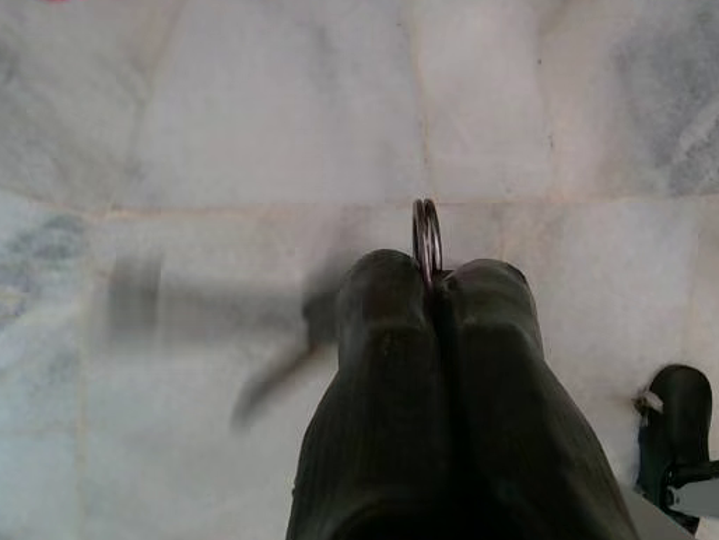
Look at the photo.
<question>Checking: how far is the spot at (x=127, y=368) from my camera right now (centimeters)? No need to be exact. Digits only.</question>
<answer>65</answer>
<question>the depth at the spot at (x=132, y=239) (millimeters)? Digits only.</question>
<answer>662</answer>
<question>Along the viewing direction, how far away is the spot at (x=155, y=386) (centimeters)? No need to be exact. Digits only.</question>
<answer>65</answer>
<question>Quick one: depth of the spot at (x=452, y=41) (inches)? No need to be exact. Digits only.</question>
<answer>26</answer>
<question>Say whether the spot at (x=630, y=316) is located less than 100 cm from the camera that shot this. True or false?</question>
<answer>True</answer>
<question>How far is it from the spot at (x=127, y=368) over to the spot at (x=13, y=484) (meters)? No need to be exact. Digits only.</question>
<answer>0.18</answer>
